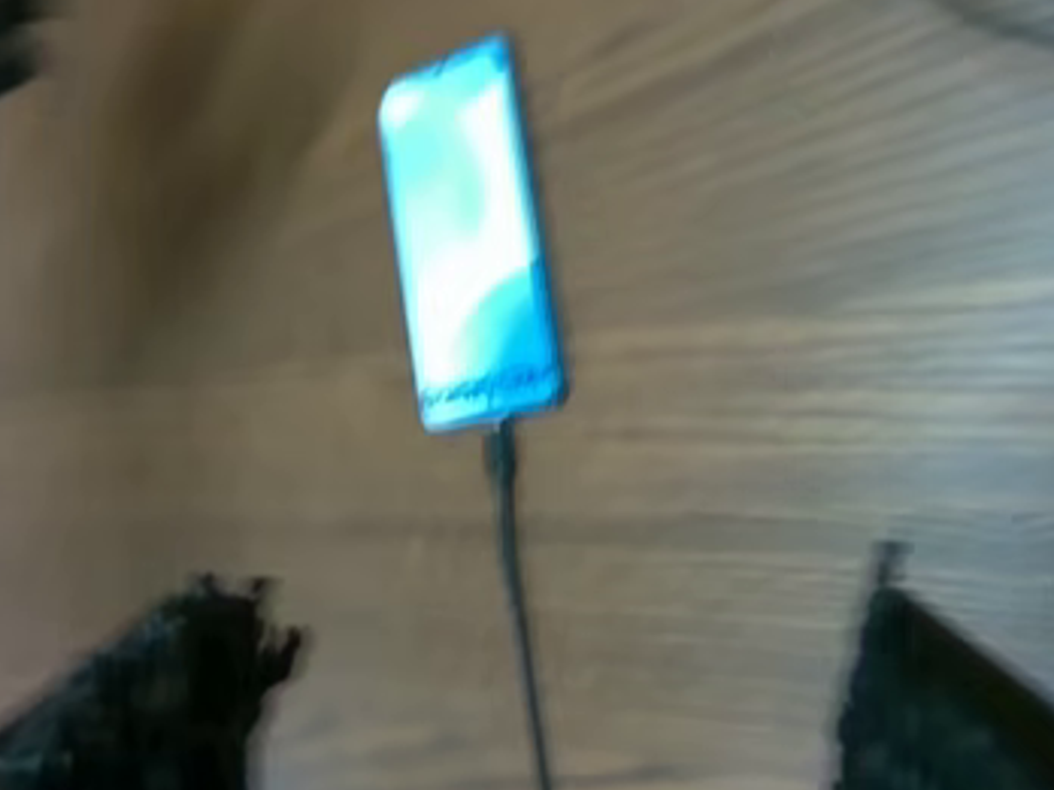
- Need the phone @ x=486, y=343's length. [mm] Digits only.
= 162
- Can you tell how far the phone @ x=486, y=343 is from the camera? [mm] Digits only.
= 416
